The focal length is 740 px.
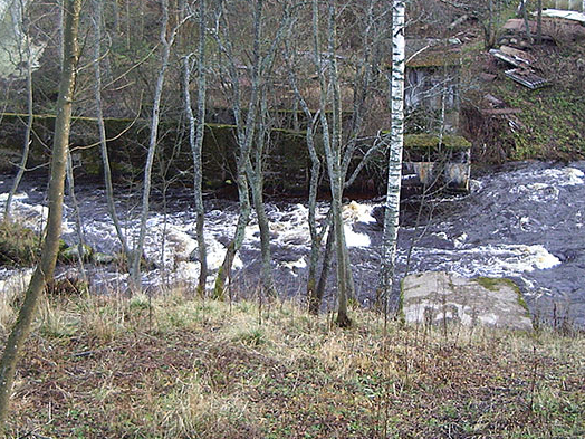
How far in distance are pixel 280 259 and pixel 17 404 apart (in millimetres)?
10308

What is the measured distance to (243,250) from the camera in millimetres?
15924

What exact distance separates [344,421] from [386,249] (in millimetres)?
4545

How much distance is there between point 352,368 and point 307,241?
33.1 feet

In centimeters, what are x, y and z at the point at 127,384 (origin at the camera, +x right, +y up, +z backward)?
(-131, -131, -591)

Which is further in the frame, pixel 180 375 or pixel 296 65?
pixel 296 65

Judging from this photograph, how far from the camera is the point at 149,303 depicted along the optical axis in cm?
777

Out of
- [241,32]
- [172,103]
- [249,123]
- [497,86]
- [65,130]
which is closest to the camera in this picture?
[65,130]

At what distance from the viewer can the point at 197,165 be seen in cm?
1149

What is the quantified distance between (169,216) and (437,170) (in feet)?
22.5

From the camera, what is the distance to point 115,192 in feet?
65.5

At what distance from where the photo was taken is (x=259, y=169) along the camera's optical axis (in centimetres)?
1137

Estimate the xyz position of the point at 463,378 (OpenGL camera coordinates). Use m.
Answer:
(1.44, -1.33, -6.49)

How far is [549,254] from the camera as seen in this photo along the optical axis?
15.5m

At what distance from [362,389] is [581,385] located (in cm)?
179

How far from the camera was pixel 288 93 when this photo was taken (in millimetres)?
20284

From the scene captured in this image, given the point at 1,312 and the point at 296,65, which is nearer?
the point at 1,312

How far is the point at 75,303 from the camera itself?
8024mm

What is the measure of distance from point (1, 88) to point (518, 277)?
55.9ft

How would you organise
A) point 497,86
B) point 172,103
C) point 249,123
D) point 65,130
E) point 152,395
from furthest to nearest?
point 497,86, point 172,103, point 249,123, point 152,395, point 65,130

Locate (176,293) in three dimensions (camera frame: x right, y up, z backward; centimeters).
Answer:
(-140, -89, -898)

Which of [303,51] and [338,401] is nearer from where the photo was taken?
[338,401]

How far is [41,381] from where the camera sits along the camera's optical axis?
5.87m
